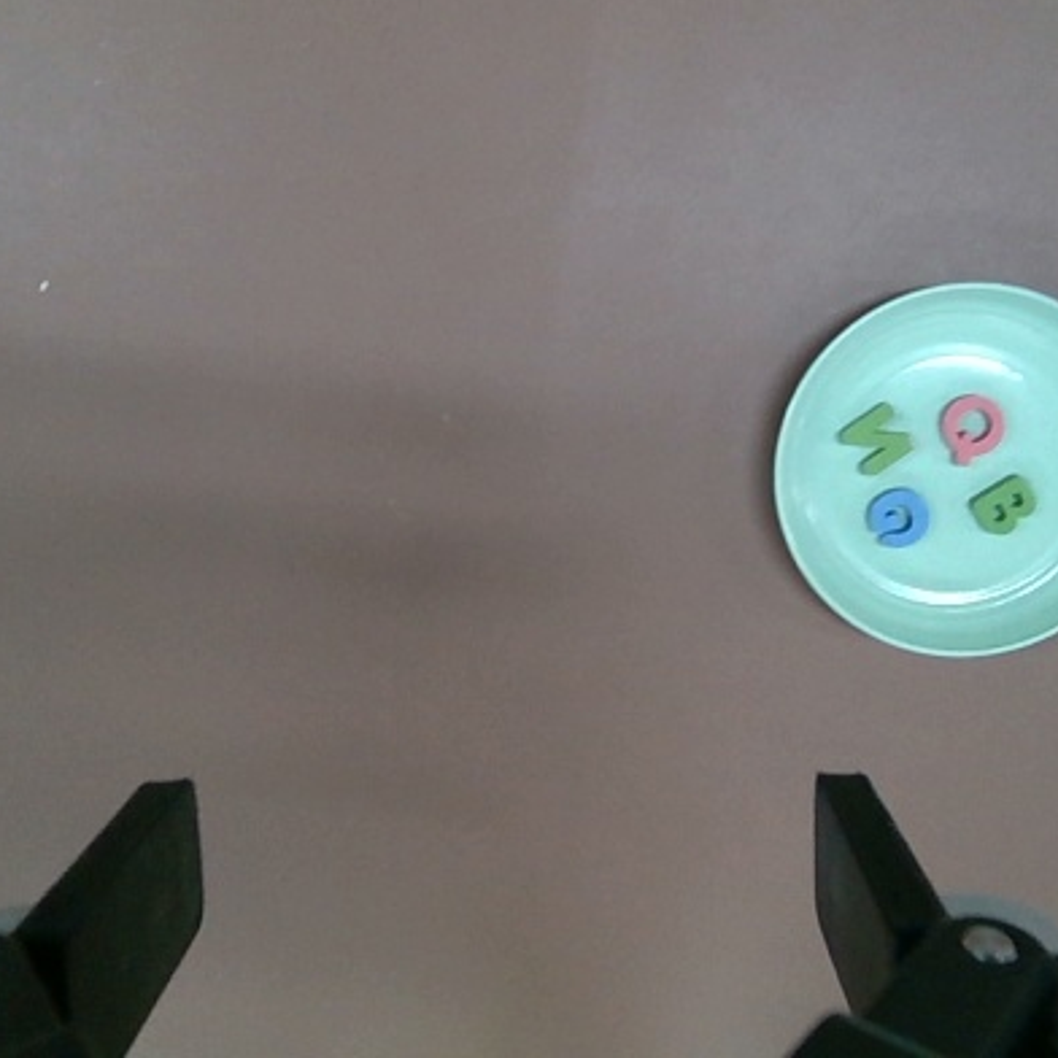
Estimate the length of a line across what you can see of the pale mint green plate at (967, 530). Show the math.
Real size: about 19.6 cm
Edge pixels: (968, 284), (968, 654)
Size in pixels = 654 - 284 = 370 px
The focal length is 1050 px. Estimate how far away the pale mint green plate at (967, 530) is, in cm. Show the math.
Distance from the camera = focal length * real size / size in pixels = 1050 * 19.6 / 370 = 55.6 cm
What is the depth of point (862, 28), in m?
0.542
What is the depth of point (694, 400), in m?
0.572
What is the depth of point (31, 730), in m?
0.621
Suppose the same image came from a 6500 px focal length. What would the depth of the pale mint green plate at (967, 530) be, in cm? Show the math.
Distance from the camera = focal length * real size / size in pixels = 6500 * 19.6 / 370 = 344.3 cm
